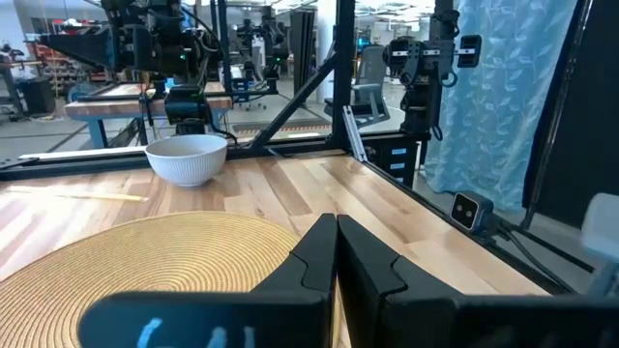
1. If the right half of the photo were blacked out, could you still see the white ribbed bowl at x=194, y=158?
Yes
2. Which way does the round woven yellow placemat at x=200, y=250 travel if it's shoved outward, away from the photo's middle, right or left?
Left
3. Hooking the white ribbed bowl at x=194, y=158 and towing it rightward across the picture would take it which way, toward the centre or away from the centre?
Toward the centre
